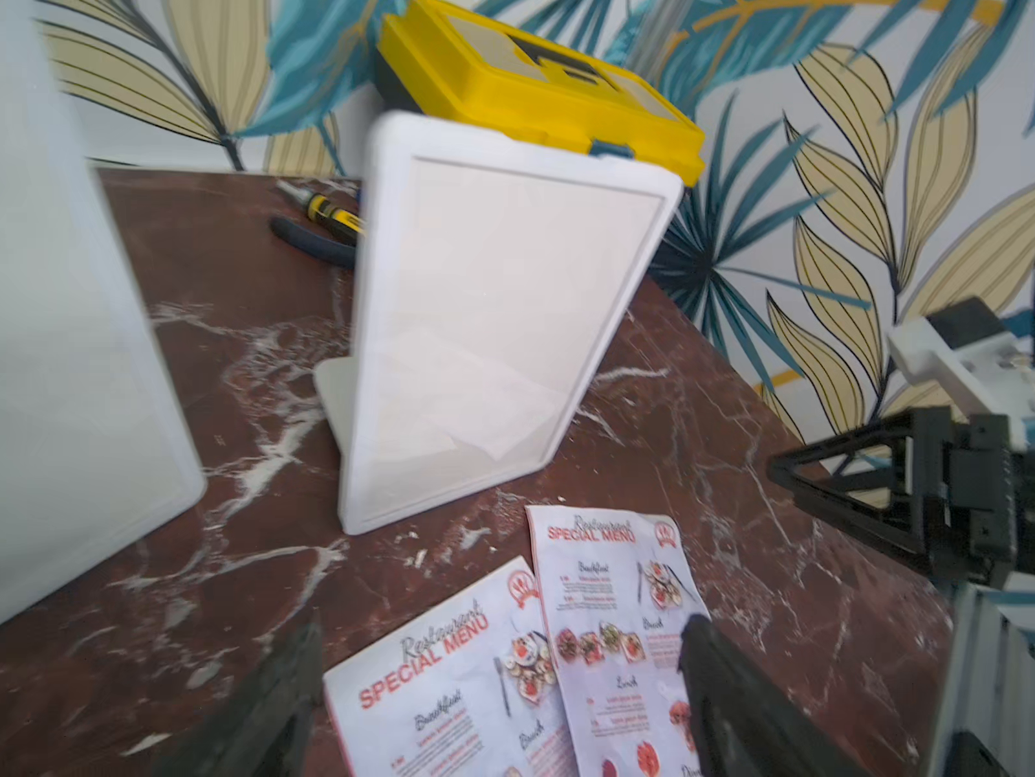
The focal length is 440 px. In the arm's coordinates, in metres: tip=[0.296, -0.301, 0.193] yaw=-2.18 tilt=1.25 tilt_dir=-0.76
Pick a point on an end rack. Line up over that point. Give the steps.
End rack: pixel (486, 322)
Spot straight below the gripper: (353, 738)
Gap right in the picture ≈ 0.008 m
Gap up in the picture ≈ 0.143 m
Picture right, in the arm's axes = (cos(yaw), sin(yaw)) = (cos(-2.18), sin(-2.18)) = (-0.572, -0.820)
Picture up, in the arm's axes = (-sin(yaw), cos(yaw)) = (0.820, -0.572)
Move = gap right × picture right + gap up × picture up = 0.008 × (-0.572, -0.820) + 0.143 × (0.820, -0.572) = (0.113, -0.088) m
Target = tip + move = (0.296, -0.301) + (0.113, -0.088) = (0.409, -0.389) m
Length of the move = √(0.113² + (-0.088)²) = 0.143 m
Already lined up (within 0.02 m)? 0.143 ≥ 0.02, so no
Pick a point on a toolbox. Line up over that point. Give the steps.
Toolbox: pixel (540, 88)
Spot straight below the gripper: (353, 738)
Gap right in the picture ≈ 0.029 m
Gap up in the picture ≈ 0.383 m
Picture right, in the arm's axes = (cos(yaw), sin(yaw)) = (cos(-2.18), sin(-2.18)) = (-0.572, -0.820)
Picture up, in the arm's axes = (-sin(yaw), cos(yaw)) = (0.820, -0.572)
Move = gap right × picture right + gap up × picture up = 0.029 × (-0.572, -0.820) + 0.383 × (0.820, -0.572) = (0.297, -0.243) m
Target = tip + move = (0.296, -0.301) + (0.297, -0.243) = (0.593, -0.544) m
Length of the move = √(0.297² + (-0.243)²) = 0.384 m
Already lined up (within 0.02 m)? 0.384 ≥ 0.02, so no
